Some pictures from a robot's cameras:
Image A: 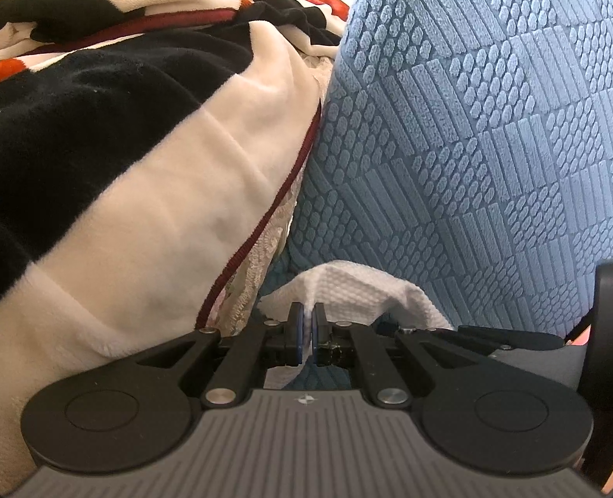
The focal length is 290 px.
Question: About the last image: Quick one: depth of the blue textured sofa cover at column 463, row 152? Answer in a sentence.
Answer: Along the camera's viewing axis, the blue textured sofa cover at column 463, row 152 is 7 inches out.

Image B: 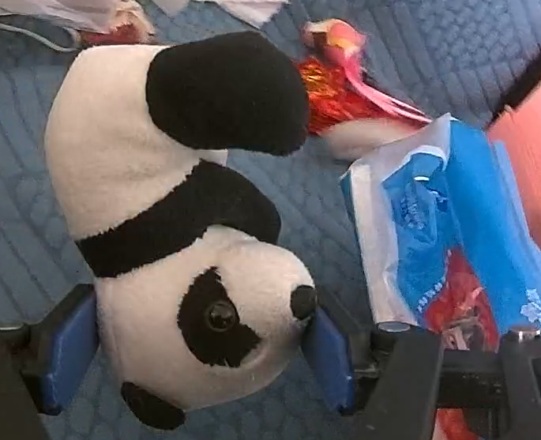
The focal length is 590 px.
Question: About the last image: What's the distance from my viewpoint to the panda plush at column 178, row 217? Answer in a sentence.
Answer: Measured from the camera, the panda plush at column 178, row 217 is 6 inches away.

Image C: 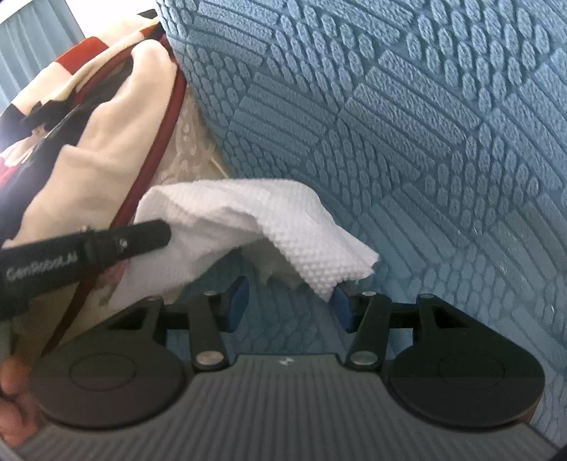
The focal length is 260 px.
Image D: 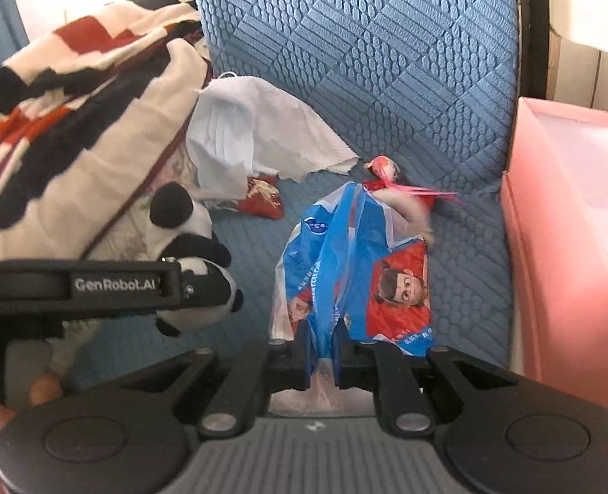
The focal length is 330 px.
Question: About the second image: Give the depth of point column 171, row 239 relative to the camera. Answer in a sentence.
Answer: Point column 171, row 239 appears at a camera distance of 6 inches.

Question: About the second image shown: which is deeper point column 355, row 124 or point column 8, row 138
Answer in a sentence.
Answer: Looking at point column 355, row 124 and point column 8, row 138, the one further back is point column 355, row 124.

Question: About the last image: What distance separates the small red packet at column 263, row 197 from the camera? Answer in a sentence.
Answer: The camera is separated from the small red packet at column 263, row 197 by 14 inches.

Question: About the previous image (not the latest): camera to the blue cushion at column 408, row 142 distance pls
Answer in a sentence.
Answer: From the lens, the blue cushion at column 408, row 142 is about 5 inches away.

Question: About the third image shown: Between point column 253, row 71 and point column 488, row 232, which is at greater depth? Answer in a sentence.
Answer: Of the two, point column 253, row 71 and point column 488, row 232, the farther is point column 253, row 71.

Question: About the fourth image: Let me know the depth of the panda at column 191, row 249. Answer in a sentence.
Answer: The panda at column 191, row 249 appears at a camera distance of 8 inches.

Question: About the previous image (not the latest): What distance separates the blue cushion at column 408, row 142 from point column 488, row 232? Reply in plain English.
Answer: Straight-line distance, the blue cushion at column 408, row 142 to point column 488, row 232: 3 inches.

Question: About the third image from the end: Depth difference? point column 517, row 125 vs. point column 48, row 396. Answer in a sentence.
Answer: From the camera, point column 517, row 125 is more distant than point column 48, row 396 by 12 inches.

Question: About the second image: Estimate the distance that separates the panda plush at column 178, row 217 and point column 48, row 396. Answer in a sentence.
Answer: The distance of the panda plush at column 178, row 217 from point column 48, row 396 is about 2 inches.

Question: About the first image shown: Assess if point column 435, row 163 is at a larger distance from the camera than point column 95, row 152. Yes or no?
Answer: yes

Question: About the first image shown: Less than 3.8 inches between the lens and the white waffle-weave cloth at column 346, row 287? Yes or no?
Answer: no

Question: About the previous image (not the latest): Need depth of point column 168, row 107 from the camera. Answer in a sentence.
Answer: Point column 168, row 107 has a depth from the camera of 7 inches.

